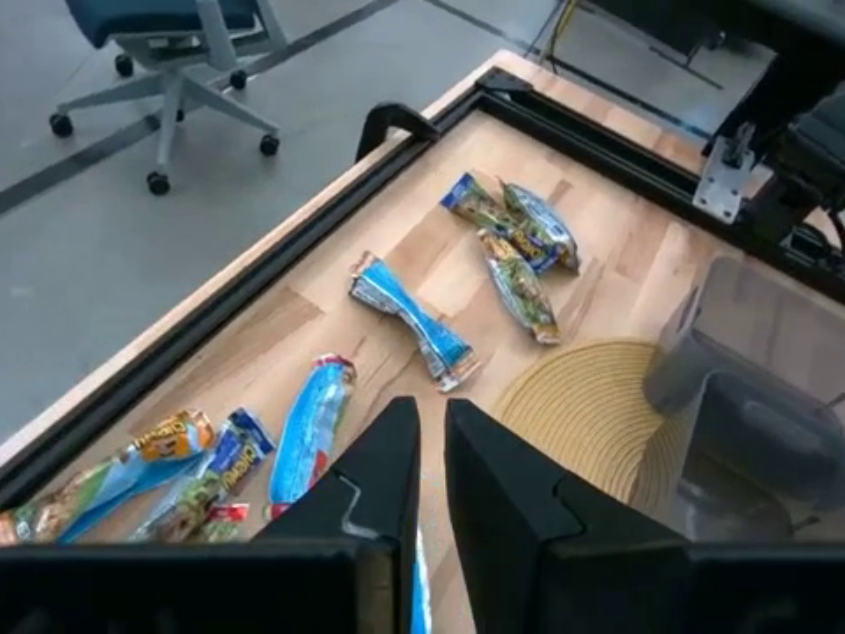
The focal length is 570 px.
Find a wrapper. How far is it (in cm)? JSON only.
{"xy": [377, 289], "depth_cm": 47.1}
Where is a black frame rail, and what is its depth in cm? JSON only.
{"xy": [502, 95], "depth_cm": 71.8}
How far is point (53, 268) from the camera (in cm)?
144.7
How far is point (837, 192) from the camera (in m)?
0.573
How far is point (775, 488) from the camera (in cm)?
44.6
